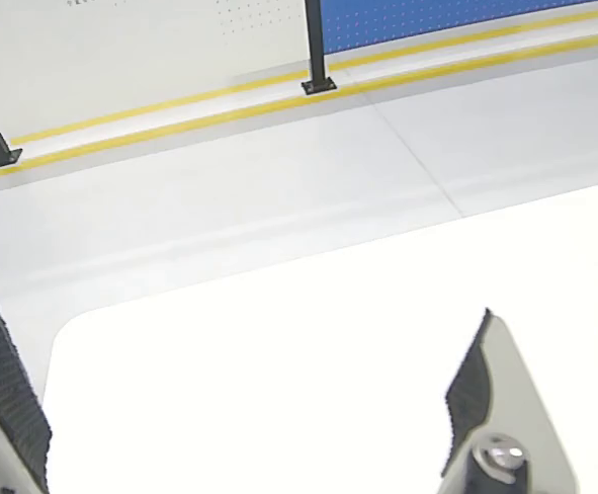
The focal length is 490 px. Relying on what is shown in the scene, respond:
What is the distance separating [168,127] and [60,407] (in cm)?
179.5

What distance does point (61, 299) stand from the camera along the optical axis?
1.354m

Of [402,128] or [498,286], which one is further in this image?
[402,128]

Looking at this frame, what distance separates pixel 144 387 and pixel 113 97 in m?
1.898

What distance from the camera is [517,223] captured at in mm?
432

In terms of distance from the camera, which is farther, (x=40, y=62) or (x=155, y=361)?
(x=40, y=62)

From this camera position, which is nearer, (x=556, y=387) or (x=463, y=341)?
(x=556, y=387)

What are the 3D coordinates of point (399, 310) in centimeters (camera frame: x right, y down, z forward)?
(7.5, 4.8, 37.0)

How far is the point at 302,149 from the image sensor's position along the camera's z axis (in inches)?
69.64

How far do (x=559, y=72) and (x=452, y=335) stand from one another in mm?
1966

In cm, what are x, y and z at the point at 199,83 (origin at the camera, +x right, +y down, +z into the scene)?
(-40.8, -67.1, 201.5)

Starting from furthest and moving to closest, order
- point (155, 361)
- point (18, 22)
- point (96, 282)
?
point (18, 22) > point (96, 282) > point (155, 361)

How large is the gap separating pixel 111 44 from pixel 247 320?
5.975 feet

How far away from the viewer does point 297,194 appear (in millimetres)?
1575

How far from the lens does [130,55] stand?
1.887 m

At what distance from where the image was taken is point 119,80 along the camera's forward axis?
1931mm

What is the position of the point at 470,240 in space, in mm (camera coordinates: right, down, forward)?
(143, -5, 423)

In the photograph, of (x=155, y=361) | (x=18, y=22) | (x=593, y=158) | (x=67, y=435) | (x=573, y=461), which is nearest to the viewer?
(x=573, y=461)

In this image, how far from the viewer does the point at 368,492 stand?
26.5 cm

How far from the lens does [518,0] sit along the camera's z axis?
2084mm

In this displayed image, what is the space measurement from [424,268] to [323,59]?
5.973 ft

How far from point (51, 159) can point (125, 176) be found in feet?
1.433

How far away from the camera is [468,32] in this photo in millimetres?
2127
